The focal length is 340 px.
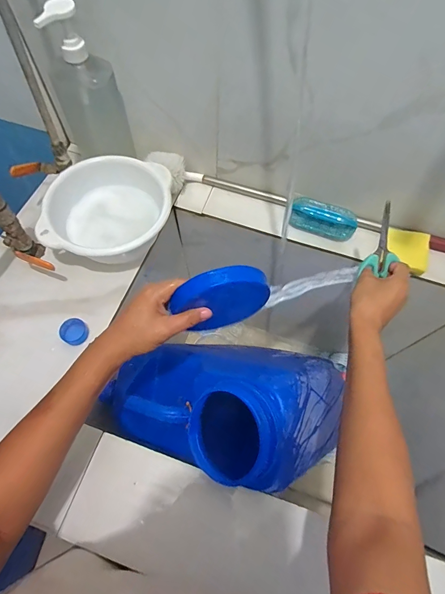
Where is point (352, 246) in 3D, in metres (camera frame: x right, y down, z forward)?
(0.233, -0.092, 0.623)

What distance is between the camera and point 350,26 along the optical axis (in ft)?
1.370

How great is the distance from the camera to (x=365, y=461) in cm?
33.7

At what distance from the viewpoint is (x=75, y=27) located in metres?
0.500

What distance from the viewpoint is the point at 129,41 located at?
0.504 meters

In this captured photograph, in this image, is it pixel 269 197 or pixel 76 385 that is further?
pixel 269 197

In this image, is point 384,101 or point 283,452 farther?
point 384,101

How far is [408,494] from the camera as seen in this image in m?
0.313

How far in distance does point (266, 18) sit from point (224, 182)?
10.96 inches

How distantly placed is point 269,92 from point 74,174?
0.341 meters

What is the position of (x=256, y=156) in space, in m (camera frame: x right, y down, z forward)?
(0.059, -0.247, 0.607)

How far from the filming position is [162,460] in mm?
461

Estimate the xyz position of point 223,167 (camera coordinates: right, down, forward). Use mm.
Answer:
(1, -244, 648)

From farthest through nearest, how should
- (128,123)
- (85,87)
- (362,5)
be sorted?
(128,123) → (85,87) → (362,5)

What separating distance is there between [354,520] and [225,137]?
570 millimetres

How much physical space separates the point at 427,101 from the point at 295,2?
0.670 feet

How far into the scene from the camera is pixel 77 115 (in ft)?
1.927

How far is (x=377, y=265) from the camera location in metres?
0.482

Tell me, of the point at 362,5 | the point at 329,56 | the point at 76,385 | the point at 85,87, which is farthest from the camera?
the point at 85,87

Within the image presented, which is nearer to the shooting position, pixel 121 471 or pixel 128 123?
pixel 121 471

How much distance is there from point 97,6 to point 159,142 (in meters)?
0.200

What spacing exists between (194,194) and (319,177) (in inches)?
9.13

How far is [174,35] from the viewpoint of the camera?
48.6 centimetres
